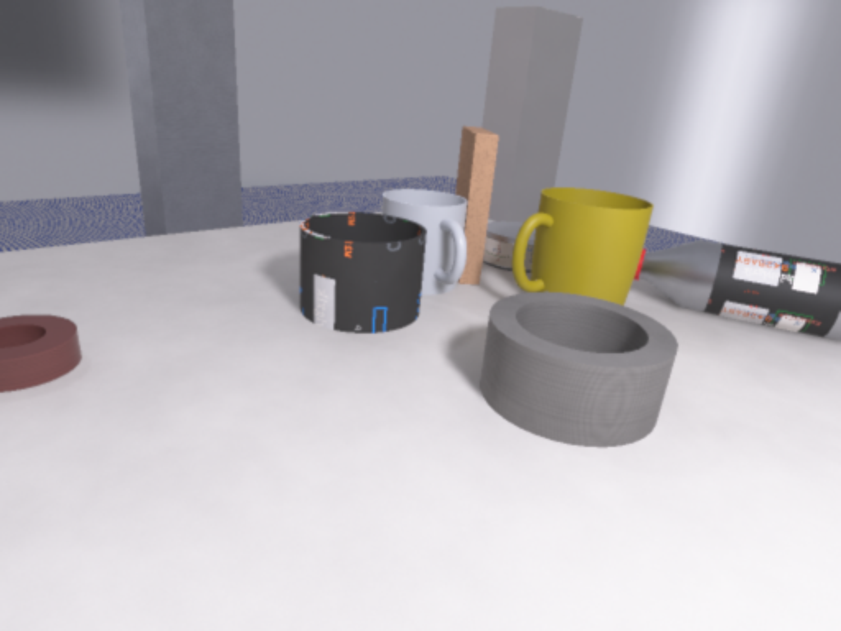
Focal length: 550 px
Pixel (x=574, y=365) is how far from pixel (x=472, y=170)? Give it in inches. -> ~10 inches.
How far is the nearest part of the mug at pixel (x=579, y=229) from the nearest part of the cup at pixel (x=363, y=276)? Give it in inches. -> ~3 inches.
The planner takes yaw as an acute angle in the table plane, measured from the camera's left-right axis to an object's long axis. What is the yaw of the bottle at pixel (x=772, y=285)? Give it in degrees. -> ~25°.
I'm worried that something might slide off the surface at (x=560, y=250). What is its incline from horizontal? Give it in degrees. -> ~88°.
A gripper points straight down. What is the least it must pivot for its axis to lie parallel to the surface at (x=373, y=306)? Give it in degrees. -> ~0°.
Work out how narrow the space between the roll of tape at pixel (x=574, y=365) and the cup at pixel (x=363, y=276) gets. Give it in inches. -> ~3 inches.
